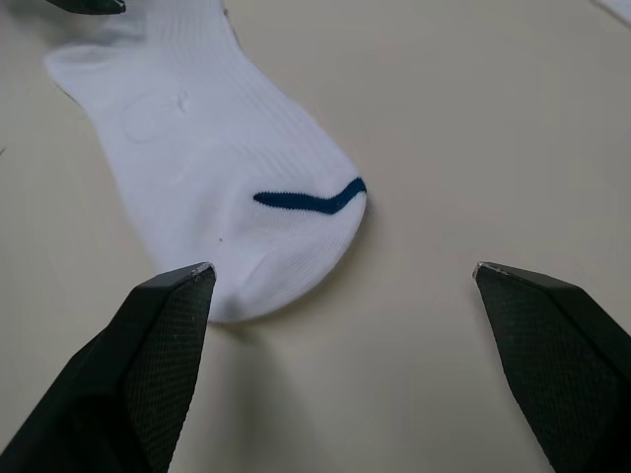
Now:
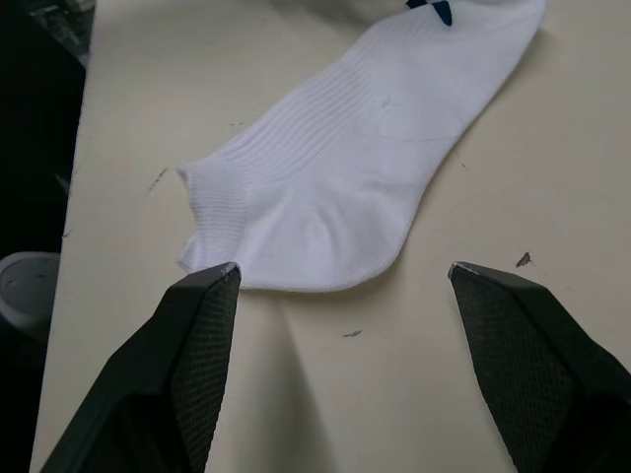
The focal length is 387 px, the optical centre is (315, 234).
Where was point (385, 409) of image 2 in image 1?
[246, 307]
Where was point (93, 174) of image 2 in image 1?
out of view
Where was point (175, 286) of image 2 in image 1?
on the gripper
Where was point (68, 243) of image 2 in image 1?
out of view
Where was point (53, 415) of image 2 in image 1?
out of view
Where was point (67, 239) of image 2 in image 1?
out of view
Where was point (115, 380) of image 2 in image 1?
on the gripper
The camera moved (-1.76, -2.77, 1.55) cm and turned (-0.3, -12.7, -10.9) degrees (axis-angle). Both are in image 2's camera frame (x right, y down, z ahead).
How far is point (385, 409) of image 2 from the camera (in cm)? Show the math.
Same point in image 1: (246, 307)
Lens distortion: small
Corrected for the turn = (246, 307) rotated by (0.3, 12.7, 10.9) degrees = (320, 298)
Shift in y = 298 - 409 = -111 px
Pixels from centre = 298 - 234 = 64 px
Depth = (focal length * move down - pixels from centre * move ahead) / shift = (387 * (-2.77) - 64 * 1.55) / (-111) = (-1071.99 - 99.2) / (-111) = -1171.19 / (-111) = 10.6 cm
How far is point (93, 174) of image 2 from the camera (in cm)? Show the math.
Same point in image 1: out of view, so can't triangulate
Depth: about 18.2 cm
